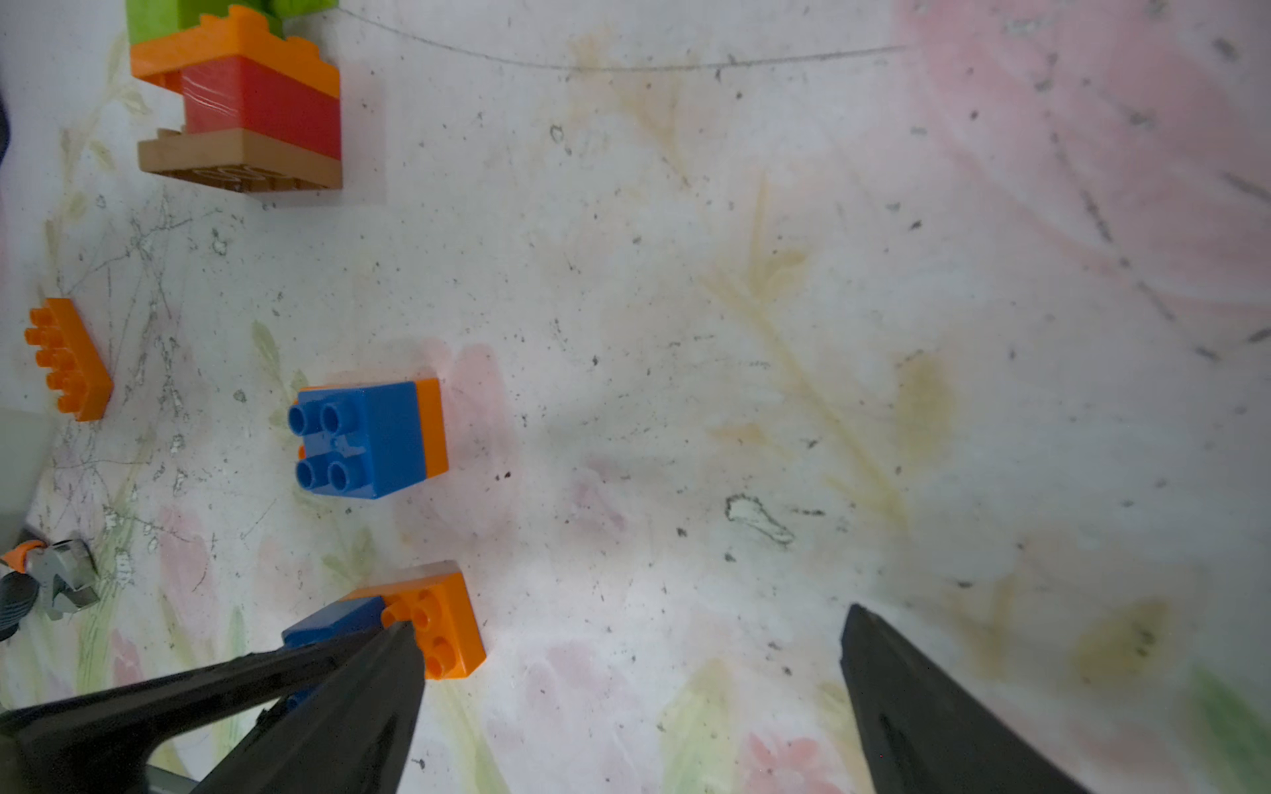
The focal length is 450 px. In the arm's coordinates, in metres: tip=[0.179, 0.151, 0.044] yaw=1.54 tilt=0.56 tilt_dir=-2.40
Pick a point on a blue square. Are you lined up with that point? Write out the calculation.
Blue square: at (355, 425)
Going straight down, the gripper lands at: (682, 569)
Offset right in the picture ≈ -0.091 m
Offset up in the picture ≈ 0.037 m
Picture right, in the arm's axes = (cos(yaw), sin(yaw)) = (cos(1.54), sin(1.54)) = (0.031, 1.000)
Picture up, in the arm's axes = (-sin(yaw), cos(yaw)) = (-1.000, 0.031)
Move = offset right × picture right + offset up × picture up = -0.091 × (0.031, 1.000) + 0.037 × (-1.000, 0.031) = (-0.040, -0.090) m
New position = tip + move = (0.179, 0.151) + (-0.040, -0.090) = (0.139, 0.061) m
Distance to move = √((-0.040)² + (-0.090)²) = 0.098 m
Lined up (within 0.02 m)? 0.098 ≥ 0.02, so no
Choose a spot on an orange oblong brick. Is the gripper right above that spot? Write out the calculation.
Orange oblong brick: at (430, 599)
Going straight down, the gripper lands at: (682, 569)
Offset right in the picture ≈ -0.087 m
Offset up in the picture ≈ -0.023 m
Picture right, in the arm's axes = (cos(yaw), sin(yaw)) = (cos(1.54), sin(1.54)) = (0.031, 1.000)
Picture up, in the arm's axes = (-sin(yaw), cos(yaw)) = (-1.000, 0.031)
Move = offset right × picture right + offset up × picture up = -0.087 × (0.031, 1.000) + (-0.023) × (-1.000, 0.031) = (0.020, -0.088) m
New position = tip + move = (0.179, 0.151) + (0.020, -0.088) = (0.199, 0.063) m
Distance to move = √(0.020² + (-0.088)²) = 0.090 m
Lined up (within 0.02 m)? 0.090 ≥ 0.02, so no
